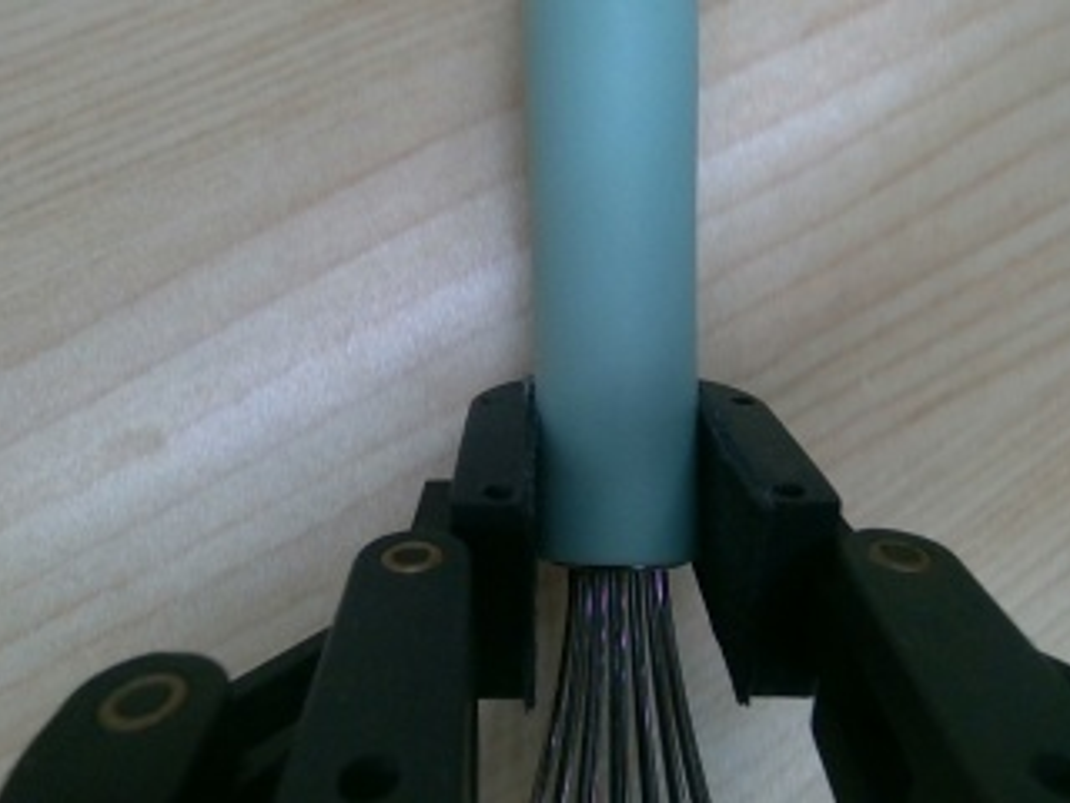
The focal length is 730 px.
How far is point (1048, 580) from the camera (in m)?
0.121
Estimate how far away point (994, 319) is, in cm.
12.2
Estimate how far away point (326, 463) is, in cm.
11.3
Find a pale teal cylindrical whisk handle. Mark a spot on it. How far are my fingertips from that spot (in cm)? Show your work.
Where the fingertips would meet: at (597, 450), depth ≈ 11.4 cm
Pale teal cylindrical whisk handle: at (610, 48), depth ≈ 8.0 cm
Forward = object depth - fingertip depth = 8.0 - 11.4 = -3.4 cm
Right of the fingertips ≈ -0.1 cm
Down from the fingertips ≈ -4.7 cm
Straight-line distance = sqrt(forward^2 + right^2 + down^2) = sqrt((-3.4)^2 + (-0.1)^2 + (-4.7)^2) = 5.8 cm
